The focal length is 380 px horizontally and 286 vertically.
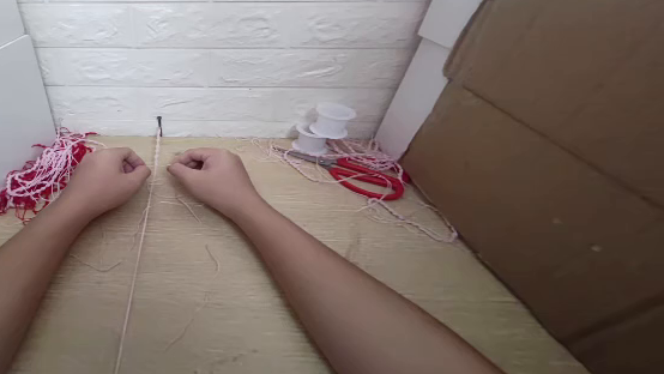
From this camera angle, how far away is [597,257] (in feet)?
1.325

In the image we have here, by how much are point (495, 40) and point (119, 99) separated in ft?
1.420

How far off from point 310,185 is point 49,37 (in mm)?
419

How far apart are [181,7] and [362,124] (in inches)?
13.76

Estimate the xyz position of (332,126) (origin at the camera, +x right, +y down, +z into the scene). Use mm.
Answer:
(6, -106, 554)

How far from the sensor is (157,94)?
1.542 feet

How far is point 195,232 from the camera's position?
16.70 inches

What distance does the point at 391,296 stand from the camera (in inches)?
14.34

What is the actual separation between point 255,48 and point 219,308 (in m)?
0.369

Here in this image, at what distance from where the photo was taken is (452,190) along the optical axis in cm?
51.6

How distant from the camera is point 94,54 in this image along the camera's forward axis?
0.388 m

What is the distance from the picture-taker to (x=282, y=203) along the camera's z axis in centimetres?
49.9

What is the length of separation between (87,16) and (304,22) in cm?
26.7

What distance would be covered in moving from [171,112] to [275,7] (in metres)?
0.242

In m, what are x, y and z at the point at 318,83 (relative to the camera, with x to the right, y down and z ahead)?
(-0.007, -0.181, 0.527)

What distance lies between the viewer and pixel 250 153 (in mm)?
561

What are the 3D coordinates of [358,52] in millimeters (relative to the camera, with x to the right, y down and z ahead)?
(43, -224, 501)

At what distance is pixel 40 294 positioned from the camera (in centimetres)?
30.6
